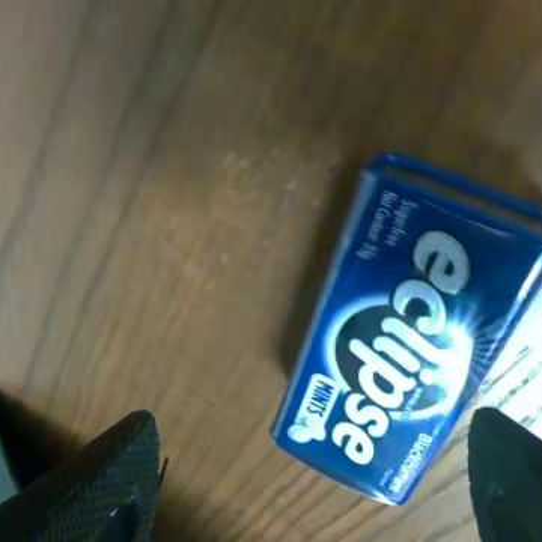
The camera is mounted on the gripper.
How wide is the blue Eclipse gum pack, for grasping purposes?
37 mm

How far does the blue Eclipse gum pack lie from the point of view of this shot?
90 mm

